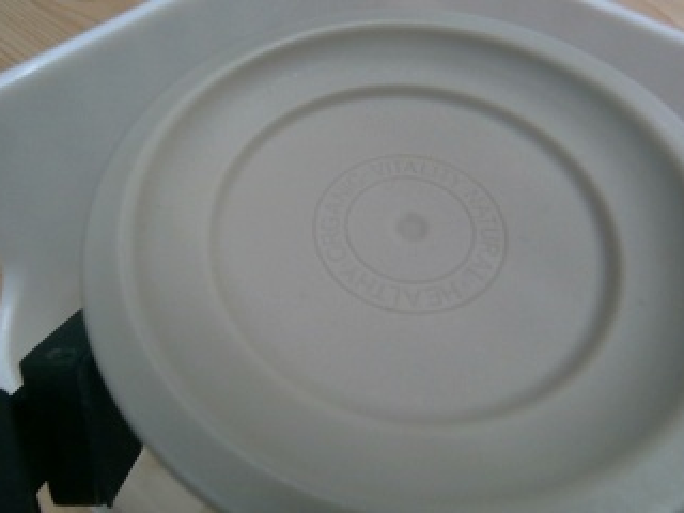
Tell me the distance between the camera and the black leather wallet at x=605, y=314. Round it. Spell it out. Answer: no black leather wallet visible
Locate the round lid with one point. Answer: x=422, y=266
